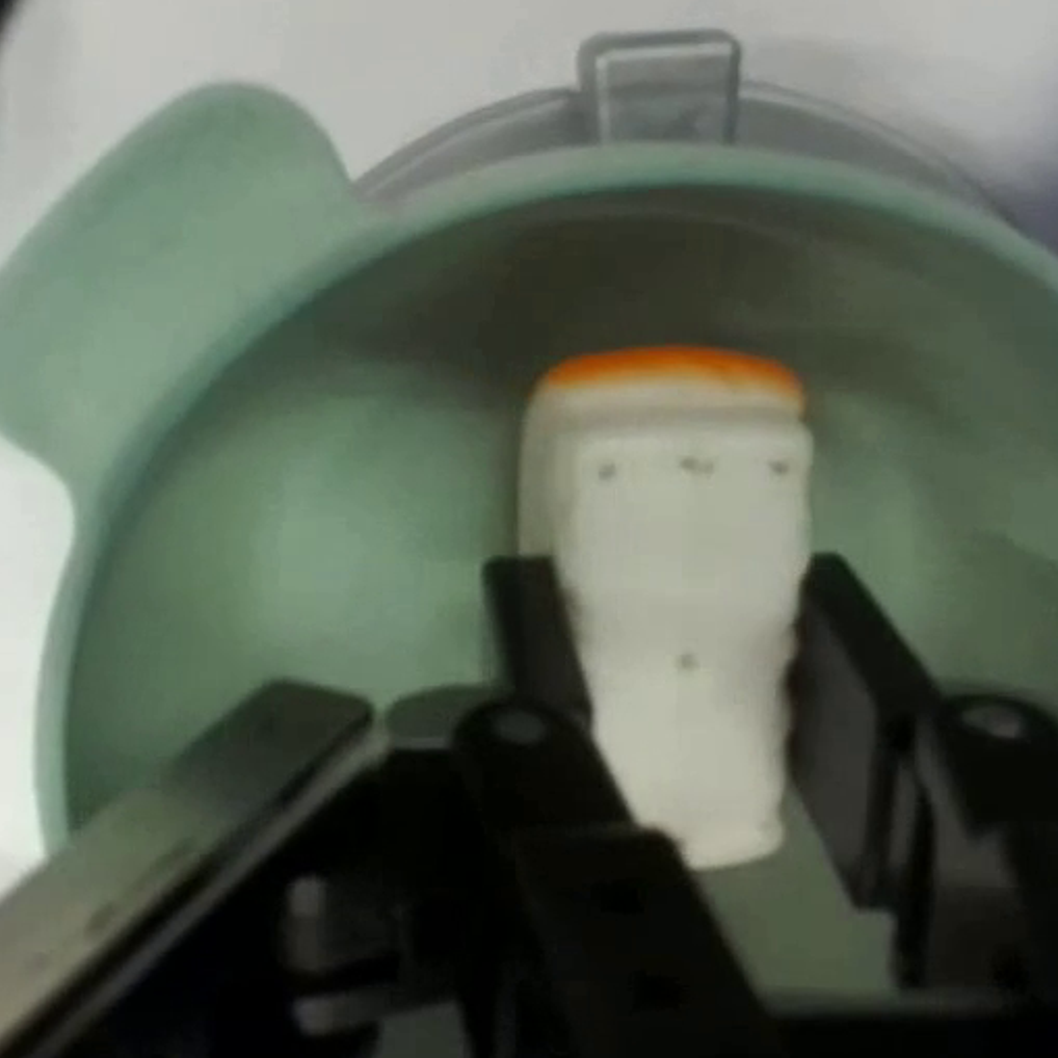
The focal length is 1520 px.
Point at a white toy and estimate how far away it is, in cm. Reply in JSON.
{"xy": [676, 529], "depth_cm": 15.9}
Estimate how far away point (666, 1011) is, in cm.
8.6
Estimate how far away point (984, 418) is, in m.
0.164
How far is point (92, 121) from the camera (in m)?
0.202
